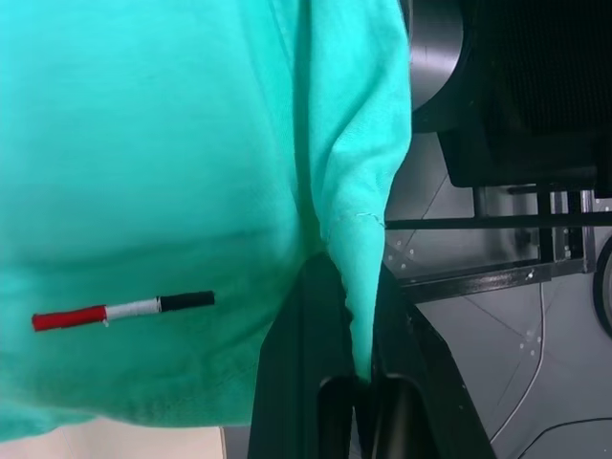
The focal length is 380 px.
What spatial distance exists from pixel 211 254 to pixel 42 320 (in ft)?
0.14

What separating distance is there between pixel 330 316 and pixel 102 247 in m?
0.06

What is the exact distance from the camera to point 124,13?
0.09m

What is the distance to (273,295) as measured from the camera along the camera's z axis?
94 millimetres

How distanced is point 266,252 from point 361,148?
0.04 meters

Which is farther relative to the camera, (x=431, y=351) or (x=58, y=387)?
(x=58, y=387)

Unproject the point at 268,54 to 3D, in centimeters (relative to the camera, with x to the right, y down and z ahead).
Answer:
(-0.9, -4.5, 9.4)

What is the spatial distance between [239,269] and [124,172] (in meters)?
0.04

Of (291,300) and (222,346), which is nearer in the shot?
(291,300)

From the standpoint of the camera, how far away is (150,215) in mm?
91

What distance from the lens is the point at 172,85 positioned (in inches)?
3.46

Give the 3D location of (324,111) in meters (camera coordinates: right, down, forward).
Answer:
(0.005, -0.029, 0.088)

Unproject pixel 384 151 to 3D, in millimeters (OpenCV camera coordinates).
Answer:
(19, -19, 86)

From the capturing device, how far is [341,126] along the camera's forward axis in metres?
0.09

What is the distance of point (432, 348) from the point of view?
0.06 m

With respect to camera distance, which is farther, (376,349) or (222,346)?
(222,346)

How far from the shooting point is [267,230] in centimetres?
9.6

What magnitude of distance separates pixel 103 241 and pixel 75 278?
0.040 ft

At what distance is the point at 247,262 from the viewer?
0.10 m

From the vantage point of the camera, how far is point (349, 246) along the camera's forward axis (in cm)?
7.3
